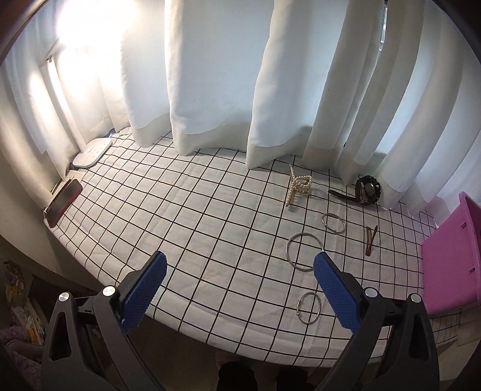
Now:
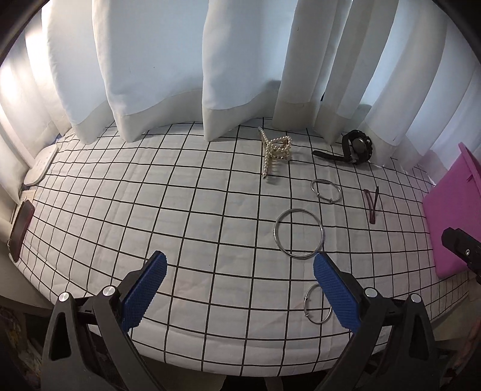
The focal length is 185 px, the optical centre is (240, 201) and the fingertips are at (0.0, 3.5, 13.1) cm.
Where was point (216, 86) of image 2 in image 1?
[261, 128]
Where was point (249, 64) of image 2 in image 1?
[288, 114]
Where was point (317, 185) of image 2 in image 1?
[326, 217]
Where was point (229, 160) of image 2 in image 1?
[262, 187]
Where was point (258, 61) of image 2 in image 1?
[296, 112]
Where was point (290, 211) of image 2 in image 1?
[301, 234]
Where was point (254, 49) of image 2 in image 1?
[294, 102]
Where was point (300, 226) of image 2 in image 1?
[306, 246]
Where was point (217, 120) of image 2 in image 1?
[258, 154]
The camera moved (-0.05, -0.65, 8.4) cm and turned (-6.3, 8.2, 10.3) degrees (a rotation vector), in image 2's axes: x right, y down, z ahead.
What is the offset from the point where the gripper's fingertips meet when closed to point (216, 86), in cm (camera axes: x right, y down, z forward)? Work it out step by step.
Same point in image 1: (261, 128)
Lens distortion: too large to triangulate
Estimated depth: about 22.8 cm
Right of the camera: about -3.5 cm
Down from the camera: about -16.6 cm
From the fingertips = (right, down, depth) - fingertips = (-3.5, -16.6, 22.8) - (0.0, 3.5, 13.1) = (-3.5, -20.1, 9.7) cm
Between the fingers? no
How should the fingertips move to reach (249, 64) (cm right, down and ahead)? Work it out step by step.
Same point in image 1: (288, 114)
Lens distortion: too large to triangulate
Estimated depth: about 21.6 cm
Right of the camera: about 1.2 cm
Down from the camera: about -20.0 cm
From the fingertips = (right, down, depth) - fingertips = (1.2, -20.0, 21.6) - (0.0, 3.5, 13.1) = (1.2, -23.5, 8.5) cm
Between the fingers? no
